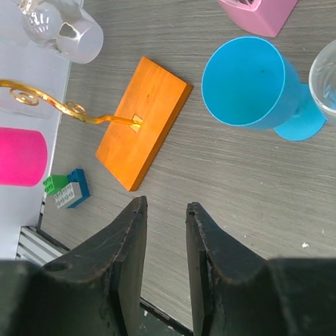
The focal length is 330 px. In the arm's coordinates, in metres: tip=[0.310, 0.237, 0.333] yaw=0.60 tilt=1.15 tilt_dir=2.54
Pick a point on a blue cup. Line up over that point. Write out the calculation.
Blue cup: at (251, 81)
Where the gripper would land: (333, 210)
Offset right in the image ≈ -0.052 m
Offset up in the image ≈ 0.141 m
Image right, in the arm's axes = (cos(yaw), sin(yaw)) = (cos(0.60), sin(0.60)) = (0.825, 0.565)
Image up, in the arm's axes = (-sin(yaw), cos(yaw)) = (-0.565, 0.825)
Move = offset right × image right + offset up × image up = -0.052 × (0.825, 0.565) + 0.141 × (-0.565, 0.825) = (-0.123, 0.087) m
Goal = tip + move = (0.310, 0.237) + (-0.123, 0.087) = (0.187, 0.324) m
Length of the move = √((-0.123)² + 0.087²) = 0.151 m
Already lined up (within 0.02 m)? 0.151 ≥ 0.02, so no
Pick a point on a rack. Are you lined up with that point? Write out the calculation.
Rack: at (144, 122)
Where the gripper would land: (333, 210)
Offset right in the image ≈ -0.286 m
Offset up in the image ≈ 0.150 m
Image right, in the arm's axes = (cos(yaw), sin(yaw)) = (cos(0.60), sin(0.60)) = (0.825, 0.565)
Image up, in the arm's axes = (-sin(yaw), cos(yaw)) = (-0.565, 0.825)
Move = offset right × image right + offset up × image up = -0.286 × (0.825, 0.565) + 0.150 × (-0.565, 0.825) = (-0.321, -0.038) m
Goal = tip + move = (0.310, 0.237) + (-0.321, -0.038) = (-0.011, 0.199) m
Length of the move = √((-0.321)² + (-0.038)²) = 0.323 m
Lined up (within 0.02 m)? 0.323 ≥ 0.02, so no
